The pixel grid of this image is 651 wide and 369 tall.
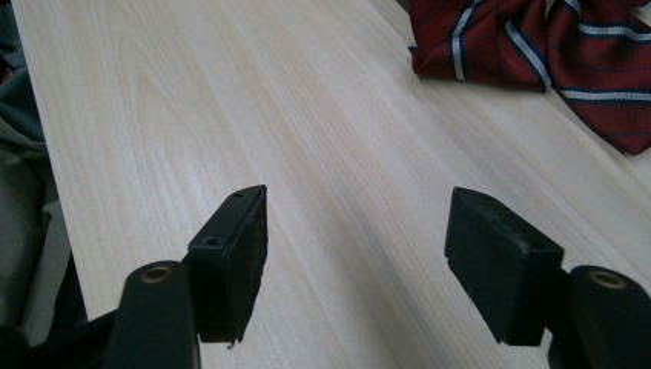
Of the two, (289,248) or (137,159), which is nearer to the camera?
(289,248)

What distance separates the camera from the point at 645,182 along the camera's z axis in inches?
5.87

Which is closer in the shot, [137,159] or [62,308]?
[137,159]

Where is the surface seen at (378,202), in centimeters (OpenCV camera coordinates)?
(2.7, 0.8, 16.3)

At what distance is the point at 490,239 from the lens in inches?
3.09

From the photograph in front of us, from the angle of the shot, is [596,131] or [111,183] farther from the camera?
[111,183]

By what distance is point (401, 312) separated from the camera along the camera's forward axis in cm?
14.6

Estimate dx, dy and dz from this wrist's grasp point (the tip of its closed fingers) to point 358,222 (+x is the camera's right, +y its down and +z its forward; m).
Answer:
(0.008, 0.009, 0.049)

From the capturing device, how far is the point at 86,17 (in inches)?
9.31

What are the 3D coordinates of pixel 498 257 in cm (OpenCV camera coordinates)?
(4.0, 1.6, 7.6)

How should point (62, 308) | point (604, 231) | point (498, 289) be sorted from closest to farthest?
1. point (498, 289)
2. point (604, 231)
3. point (62, 308)

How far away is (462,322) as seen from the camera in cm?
14.2

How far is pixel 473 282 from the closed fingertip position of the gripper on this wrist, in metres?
0.043

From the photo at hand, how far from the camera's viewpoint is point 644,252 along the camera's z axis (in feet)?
0.461

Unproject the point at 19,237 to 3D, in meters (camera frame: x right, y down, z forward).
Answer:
(-0.227, 0.039, 0.246)

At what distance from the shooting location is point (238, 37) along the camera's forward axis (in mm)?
209

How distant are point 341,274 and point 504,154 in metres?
0.098

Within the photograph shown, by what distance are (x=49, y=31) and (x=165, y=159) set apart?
152 mm

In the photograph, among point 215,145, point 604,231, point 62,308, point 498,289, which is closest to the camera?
point 498,289

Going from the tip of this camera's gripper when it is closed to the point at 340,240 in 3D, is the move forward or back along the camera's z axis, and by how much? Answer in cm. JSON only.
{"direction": "forward", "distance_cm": 4.8}

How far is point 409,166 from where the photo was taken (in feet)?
0.548

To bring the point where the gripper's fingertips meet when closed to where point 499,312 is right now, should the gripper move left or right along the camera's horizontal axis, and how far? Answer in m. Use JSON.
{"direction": "right", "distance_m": 0.031}

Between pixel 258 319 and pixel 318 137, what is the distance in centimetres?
9.5

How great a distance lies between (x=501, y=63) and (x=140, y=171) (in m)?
0.200

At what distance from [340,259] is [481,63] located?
0.387 feet

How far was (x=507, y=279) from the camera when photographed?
0.072 meters

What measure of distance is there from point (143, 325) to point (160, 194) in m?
0.141
